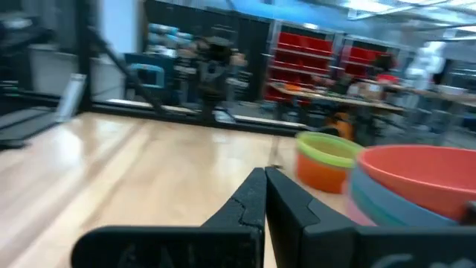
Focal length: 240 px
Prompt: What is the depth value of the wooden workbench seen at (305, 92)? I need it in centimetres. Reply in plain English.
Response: 305.6 cm or so.

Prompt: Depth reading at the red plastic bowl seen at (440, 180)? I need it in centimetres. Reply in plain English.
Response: Somewhere near 26.3 cm.

